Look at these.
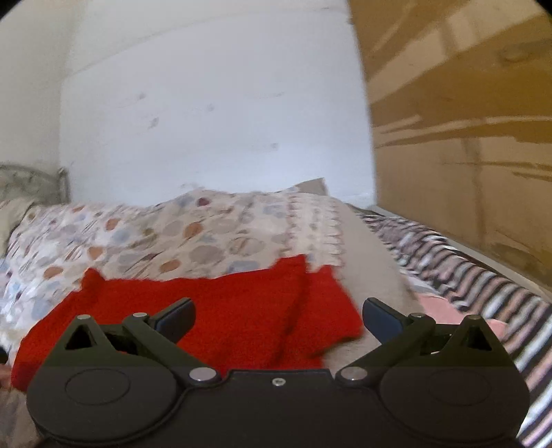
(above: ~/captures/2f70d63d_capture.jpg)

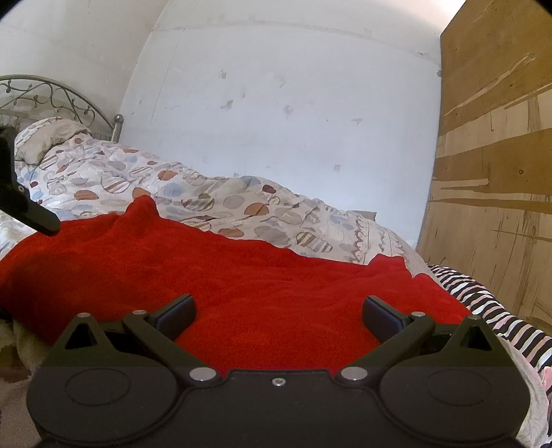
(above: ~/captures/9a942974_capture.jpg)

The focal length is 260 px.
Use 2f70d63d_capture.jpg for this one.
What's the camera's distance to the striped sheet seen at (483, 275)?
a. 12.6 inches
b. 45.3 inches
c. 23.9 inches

a.

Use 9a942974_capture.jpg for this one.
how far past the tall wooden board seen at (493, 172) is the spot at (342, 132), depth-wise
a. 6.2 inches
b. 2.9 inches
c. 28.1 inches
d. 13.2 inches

c.

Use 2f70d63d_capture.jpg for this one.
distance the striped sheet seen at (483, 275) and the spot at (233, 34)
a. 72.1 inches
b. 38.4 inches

a.

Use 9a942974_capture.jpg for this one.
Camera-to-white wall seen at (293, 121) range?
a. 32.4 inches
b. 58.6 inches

b.

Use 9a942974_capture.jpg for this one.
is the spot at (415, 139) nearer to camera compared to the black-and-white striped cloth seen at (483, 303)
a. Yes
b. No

b.

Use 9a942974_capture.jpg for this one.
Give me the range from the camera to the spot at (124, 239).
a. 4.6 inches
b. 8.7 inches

b.

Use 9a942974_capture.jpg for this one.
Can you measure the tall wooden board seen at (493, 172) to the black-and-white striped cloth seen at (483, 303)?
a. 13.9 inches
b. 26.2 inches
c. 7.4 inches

b.

